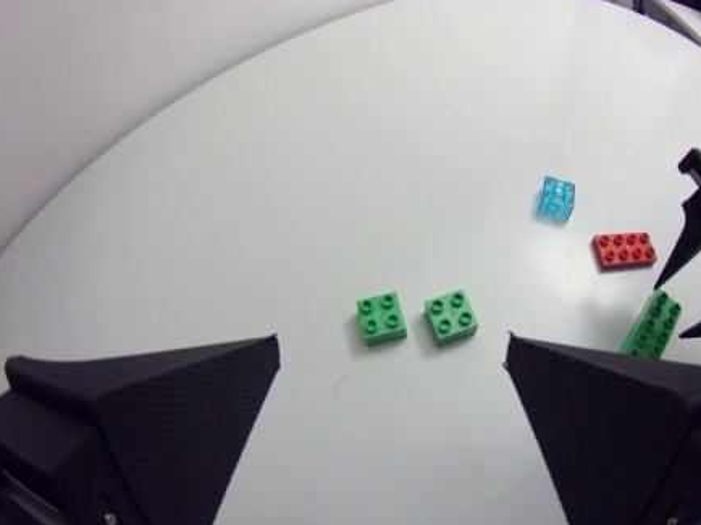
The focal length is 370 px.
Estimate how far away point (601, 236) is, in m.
0.291
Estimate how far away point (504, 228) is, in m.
0.319
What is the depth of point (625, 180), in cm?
33.8
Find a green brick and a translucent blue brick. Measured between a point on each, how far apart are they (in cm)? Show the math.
Green brick: at (448, 309), depth ~ 26.3 cm
Translucent blue brick: at (559, 189), depth ~ 31.3 cm
Gap across the image ~ 15.2 cm
Depth gap = 31.3 - 26.3 = 5.0 cm
Distance = sqrt(gap across the image**2 + depth gap**2) = sqrt(15.2**2 + 5.0**2) = 16.0 cm
